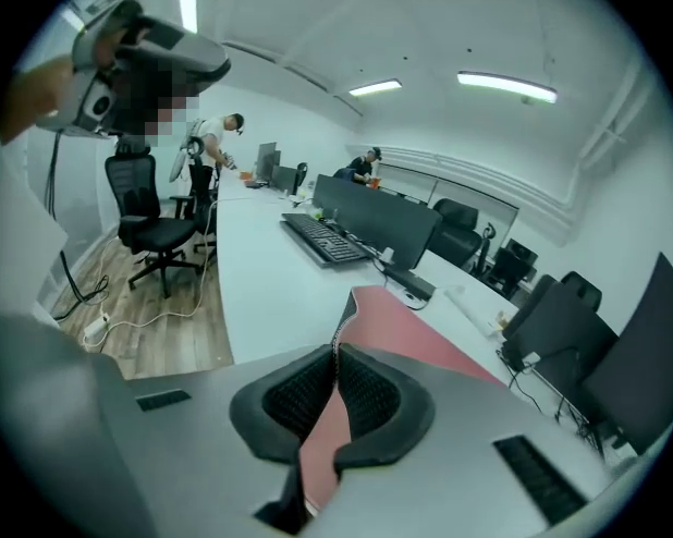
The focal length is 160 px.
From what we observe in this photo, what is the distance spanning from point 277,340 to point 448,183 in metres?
4.016

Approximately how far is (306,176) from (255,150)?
1406 millimetres

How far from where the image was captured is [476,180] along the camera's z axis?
2231 millimetres

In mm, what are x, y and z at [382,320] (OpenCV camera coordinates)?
(100, 112, 342)

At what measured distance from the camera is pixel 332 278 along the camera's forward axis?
0.450 m

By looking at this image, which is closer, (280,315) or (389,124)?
(280,315)

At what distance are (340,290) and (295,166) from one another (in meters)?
4.182

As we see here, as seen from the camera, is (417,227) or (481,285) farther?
(481,285)

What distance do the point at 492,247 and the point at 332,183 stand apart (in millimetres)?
3236

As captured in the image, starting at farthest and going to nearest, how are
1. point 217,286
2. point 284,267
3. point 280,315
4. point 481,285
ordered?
point 217,286 → point 481,285 → point 284,267 → point 280,315

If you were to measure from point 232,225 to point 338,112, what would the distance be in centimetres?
487.8

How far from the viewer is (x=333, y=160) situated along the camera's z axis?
4.042 meters

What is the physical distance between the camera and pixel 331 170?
416.0 cm

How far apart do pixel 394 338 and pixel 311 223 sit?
21.06 inches

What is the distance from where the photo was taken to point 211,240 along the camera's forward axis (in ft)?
5.304

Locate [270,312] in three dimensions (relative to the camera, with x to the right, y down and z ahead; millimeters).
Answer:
(-123, 81, 294)

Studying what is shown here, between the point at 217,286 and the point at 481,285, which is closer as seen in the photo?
the point at 481,285

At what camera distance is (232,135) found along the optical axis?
2.440m

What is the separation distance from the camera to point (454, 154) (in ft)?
7.643

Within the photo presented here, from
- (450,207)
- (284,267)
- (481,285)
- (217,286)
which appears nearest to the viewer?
(284,267)

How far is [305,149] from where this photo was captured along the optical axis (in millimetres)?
3478

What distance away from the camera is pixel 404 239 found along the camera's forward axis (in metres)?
0.583

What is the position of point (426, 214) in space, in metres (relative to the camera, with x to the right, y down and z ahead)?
(0.306, -0.186, 0.503)
